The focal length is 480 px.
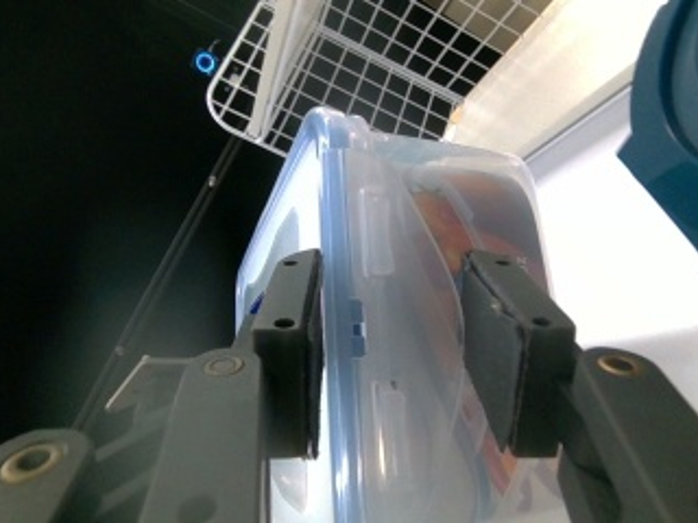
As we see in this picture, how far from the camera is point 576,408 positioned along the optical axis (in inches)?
2.69

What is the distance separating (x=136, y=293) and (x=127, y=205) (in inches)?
10.46

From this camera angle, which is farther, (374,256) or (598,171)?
(598,171)

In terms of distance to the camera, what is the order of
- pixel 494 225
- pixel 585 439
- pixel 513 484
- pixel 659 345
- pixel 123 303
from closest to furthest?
1. pixel 585 439
2. pixel 513 484
3. pixel 494 225
4. pixel 659 345
5. pixel 123 303

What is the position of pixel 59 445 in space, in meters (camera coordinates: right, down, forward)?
(-0.035, 0.022, 0.056)

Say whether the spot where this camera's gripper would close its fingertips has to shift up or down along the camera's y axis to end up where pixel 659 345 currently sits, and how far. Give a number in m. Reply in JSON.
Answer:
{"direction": "down", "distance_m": 0.024}

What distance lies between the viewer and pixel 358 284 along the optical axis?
98 mm

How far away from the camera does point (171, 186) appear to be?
1.429 metres

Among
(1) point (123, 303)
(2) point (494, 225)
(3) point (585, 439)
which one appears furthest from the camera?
(1) point (123, 303)

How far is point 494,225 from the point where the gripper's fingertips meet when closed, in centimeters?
4.0

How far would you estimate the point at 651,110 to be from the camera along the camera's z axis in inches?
4.92

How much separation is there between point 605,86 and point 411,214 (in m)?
0.206

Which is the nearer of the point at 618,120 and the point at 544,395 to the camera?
the point at 544,395

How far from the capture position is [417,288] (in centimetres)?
10.6

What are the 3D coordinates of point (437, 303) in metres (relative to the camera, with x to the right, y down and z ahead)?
(0.020, 0.010, 0.106)

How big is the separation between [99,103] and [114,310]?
0.635m

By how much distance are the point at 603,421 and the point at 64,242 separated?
4.925ft

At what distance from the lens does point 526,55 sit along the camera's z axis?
15.42 inches

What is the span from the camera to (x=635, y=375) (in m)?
0.067

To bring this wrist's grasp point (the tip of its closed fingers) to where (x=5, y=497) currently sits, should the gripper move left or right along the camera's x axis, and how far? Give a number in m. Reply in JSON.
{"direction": "left", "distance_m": 0.044}

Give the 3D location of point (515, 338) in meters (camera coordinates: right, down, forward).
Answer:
(0.027, 0.013, 0.078)

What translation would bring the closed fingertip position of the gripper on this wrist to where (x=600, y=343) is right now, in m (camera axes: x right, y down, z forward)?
(0.096, 0.028, 0.085)

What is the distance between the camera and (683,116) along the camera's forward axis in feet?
0.381

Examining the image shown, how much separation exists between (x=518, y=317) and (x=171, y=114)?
1.595 metres

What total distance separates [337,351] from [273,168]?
146.8 cm

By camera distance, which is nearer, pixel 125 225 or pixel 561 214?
pixel 561 214

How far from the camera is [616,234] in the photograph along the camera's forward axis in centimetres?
21.6
